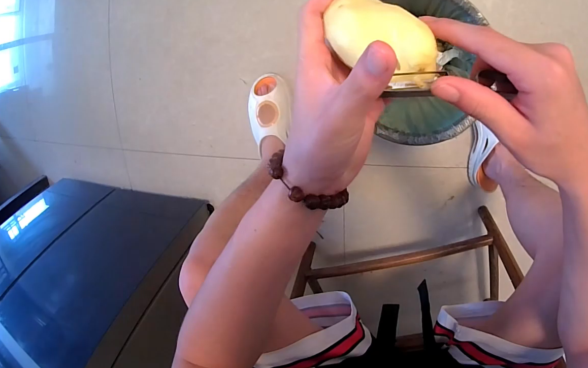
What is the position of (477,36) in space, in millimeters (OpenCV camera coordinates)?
(104, -86, 144)

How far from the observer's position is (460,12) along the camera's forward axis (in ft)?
1.27

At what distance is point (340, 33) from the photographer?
182 mm

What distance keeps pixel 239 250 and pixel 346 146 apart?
12.3 cm

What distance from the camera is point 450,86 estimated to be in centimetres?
15.3

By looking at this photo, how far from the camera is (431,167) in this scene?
30.24 inches

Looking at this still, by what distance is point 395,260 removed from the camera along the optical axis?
2.489 ft

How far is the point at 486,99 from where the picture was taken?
0.15m

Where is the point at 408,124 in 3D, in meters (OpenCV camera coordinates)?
(0.195, -0.102, 0.503)

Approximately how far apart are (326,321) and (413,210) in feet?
1.43

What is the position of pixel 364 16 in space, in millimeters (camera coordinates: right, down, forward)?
(40, -104, 171)

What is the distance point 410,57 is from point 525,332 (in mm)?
366

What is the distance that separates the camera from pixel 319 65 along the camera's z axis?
199 millimetres

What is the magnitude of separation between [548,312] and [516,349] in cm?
7.7

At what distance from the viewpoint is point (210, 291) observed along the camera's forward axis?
0.27m

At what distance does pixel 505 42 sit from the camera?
0.438 ft
